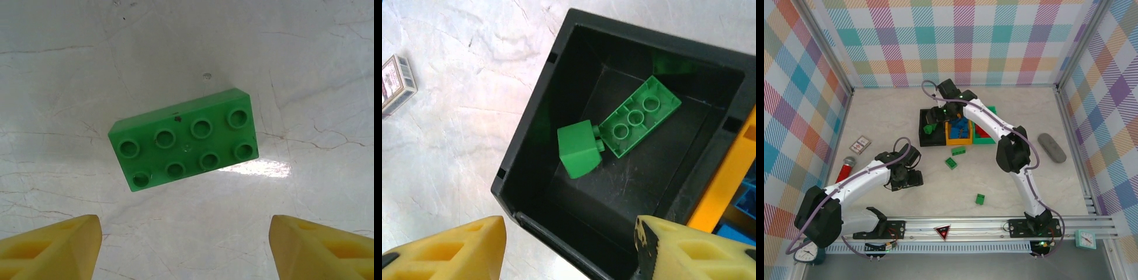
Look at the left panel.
What's the overall length of the green eight-stud lego @ [185, 140]?
Answer: Roughly 6.2 cm.
Checking: how far is the green eight-stud lego @ [185, 140] from my camera right now?
Answer: Roughly 10.1 cm.
Could you tell me whether the green eight-stud lego @ [185, 140] would fit into a gap 2 cm wide? (yes/no)
Answer: No.
